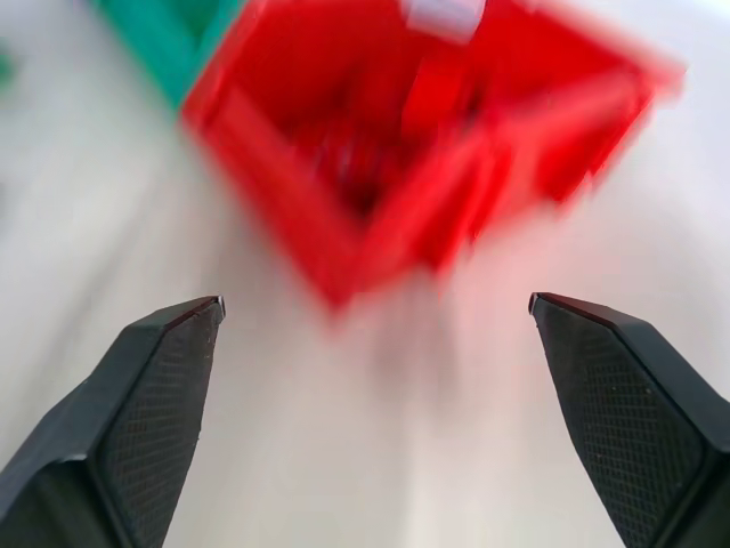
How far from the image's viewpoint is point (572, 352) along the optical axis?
0.085 m

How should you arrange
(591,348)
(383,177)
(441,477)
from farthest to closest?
1. (383,177)
2. (441,477)
3. (591,348)

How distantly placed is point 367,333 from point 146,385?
11.2 cm

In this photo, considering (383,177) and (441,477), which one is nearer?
(441,477)

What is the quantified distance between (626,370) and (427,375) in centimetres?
9.8

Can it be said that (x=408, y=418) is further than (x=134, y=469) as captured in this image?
Yes

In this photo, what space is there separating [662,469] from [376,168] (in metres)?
0.151

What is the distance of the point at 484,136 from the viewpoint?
0.135 metres

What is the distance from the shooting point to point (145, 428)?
2.51 inches

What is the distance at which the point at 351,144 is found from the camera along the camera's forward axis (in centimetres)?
19.9

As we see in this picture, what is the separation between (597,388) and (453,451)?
80 mm

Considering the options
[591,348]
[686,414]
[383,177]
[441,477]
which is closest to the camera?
[686,414]

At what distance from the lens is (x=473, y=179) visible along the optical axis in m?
0.146

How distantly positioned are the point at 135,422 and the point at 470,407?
0.119 m

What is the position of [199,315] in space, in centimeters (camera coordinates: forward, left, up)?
(8.7, 3.1, -0.8)

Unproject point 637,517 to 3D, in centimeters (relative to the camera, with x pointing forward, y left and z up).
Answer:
(6.6, -4.1, -3.6)

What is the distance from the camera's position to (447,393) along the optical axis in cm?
15.8

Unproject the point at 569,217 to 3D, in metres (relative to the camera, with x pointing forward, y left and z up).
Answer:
(0.217, -0.102, 0.026)

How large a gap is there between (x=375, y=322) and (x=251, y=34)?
0.120 m

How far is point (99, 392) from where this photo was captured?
61 millimetres

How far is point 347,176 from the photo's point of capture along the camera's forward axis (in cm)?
18.5

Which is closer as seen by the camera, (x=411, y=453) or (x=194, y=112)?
(x=411, y=453)

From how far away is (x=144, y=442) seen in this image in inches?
2.49
